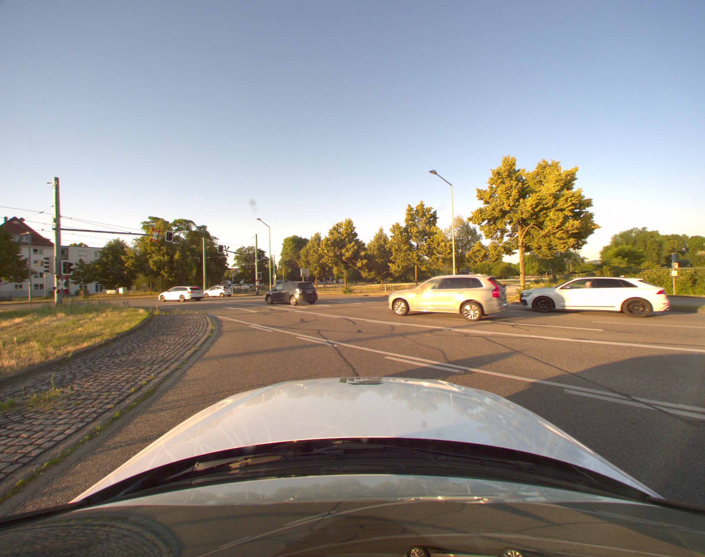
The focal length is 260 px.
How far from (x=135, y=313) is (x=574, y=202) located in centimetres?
2441

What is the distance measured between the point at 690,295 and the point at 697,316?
10010mm

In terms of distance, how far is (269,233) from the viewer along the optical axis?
3759 centimetres

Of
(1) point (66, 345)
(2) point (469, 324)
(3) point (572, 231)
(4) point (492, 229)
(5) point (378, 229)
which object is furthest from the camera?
(5) point (378, 229)

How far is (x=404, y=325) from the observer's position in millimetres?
8942

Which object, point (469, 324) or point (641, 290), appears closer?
point (469, 324)

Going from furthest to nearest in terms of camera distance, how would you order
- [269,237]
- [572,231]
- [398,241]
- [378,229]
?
[378,229], [269,237], [398,241], [572,231]

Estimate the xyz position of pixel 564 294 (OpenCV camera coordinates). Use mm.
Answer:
(9219, 764, 11735)

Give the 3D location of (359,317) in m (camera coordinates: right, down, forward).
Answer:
(0.08, 1.68, 11.08)

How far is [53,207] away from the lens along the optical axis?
709 inches

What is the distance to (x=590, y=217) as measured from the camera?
1727 cm

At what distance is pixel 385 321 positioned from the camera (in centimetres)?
999

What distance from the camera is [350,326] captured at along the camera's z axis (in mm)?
9015

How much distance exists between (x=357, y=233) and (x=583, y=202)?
2253 cm

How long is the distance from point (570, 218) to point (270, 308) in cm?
2063

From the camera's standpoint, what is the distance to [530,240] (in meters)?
18.4

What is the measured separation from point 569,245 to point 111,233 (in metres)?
32.6

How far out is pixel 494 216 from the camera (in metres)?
19.4

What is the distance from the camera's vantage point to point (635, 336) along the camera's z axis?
6.93 metres

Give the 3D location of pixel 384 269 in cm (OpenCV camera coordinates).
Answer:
(391, -103, 3821)

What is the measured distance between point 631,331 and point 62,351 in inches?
547

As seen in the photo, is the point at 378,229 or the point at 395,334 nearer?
the point at 395,334
